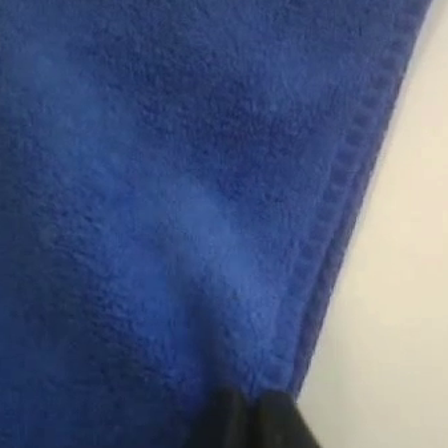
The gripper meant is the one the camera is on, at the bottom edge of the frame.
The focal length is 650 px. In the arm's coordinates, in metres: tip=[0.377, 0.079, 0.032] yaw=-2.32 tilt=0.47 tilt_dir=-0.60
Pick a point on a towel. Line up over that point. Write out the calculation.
Towel: at (67, 243)
Spot straight below the gripper: (253, 424)
Offset right in the image ≈ -0.040 m
Offset up in the image ≈ 0.039 m
Image right, in the arm's axes = (cos(yaw), sin(yaw)) = (cos(-2.32), sin(-2.32)) = (-0.681, -0.732)
Image up, in the arm's axes = (-sin(yaw), cos(yaw)) = (0.732, -0.681)
Move = offset right × image right + offset up × image up = -0.040 × (-0.681, -0.732) + 0.039 × (0.732, -0.681) = (0.056, 0.003) m
Goal = tip + move = (0.377, 0.079) + (0.056, 0.003) = (0.433, 0.082) m
Length of the move = √(0.056² + 0.003²) = 0.056 m
Lined up already (within 0.02 m)? 0.056 ≥ 0.02, so no
